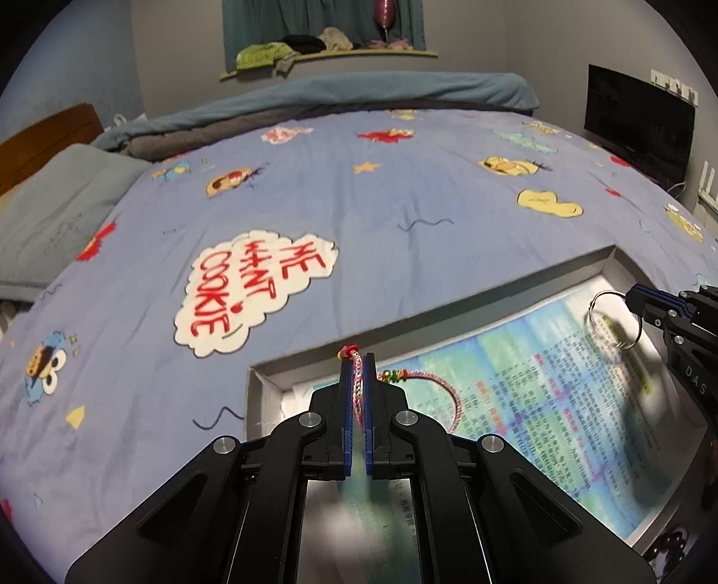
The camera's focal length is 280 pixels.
Input: In this picture, how far from the camera is the spot at (369, 337)? Use a full sentence.
Output: The camera is separated from the spot at (369, 337) by 14.7 cm.
Input: Which one is closer up, the spot at (432, 135) or the spot at (463, 432)? Use a full sentence.
Output: From the camera's viewpoint, the closer of the spot at (432, 135) and the spot at (463, 432) is the spot at (463, 432).
Input: Which is the closer of the two, the spot at (289, 166) or the spot at (264, 126)? Use a full sentence.
Output: Measured from the camera, the closer of the spot at (289, 166) and the spot at (264, 126) is the spot at (289, 166).
Input: Is the spot at (270, 94) located more distant from the camera compared to the spot at (161, 108)?
Output: No
Input: Can you measure the spot at (463, 432) to the spot at (369, 337)? Use a full sentence.
Output: Going straight from the spot at (463, 432) to the spot at (369, 337) covers 7.4 cm.
Input: Please determine how far apart the spot at (264, 126) and the spot at (432, 135) are. Use a full sentence.
Output: The straight-line distance between the spot at (264, 126) and the spot at (432, 135) is 56.6 cm.
